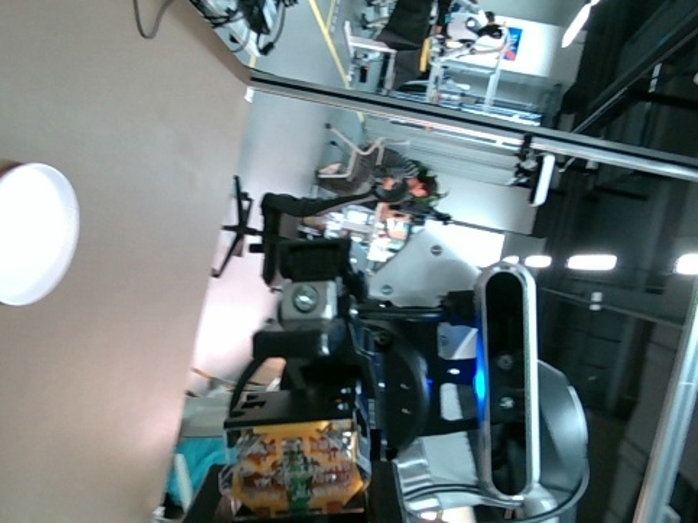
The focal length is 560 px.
farther from lens, the spot at pixel x=139, y=426 or the switch located at x=292, y=467:
the spot at pixel x=139, y=426
the spot at pixel x=301, y=279 camera distance:
17.4 centimetres
3D distance between the spot at pixel x=188, y=240 and the switch located at x=292, y=467:
119.9 centimetres
d(the spot at pixel x=145, y=393, the spot at pixel x=61, y=7):
80.1 centimetres
